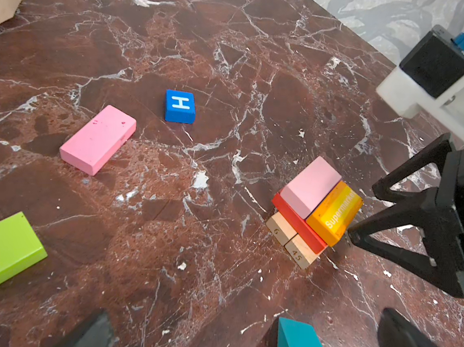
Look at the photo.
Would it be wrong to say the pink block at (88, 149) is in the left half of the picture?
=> No.
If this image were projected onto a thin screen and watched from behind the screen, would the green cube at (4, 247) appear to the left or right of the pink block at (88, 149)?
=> Right.
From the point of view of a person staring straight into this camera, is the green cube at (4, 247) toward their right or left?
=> Right.
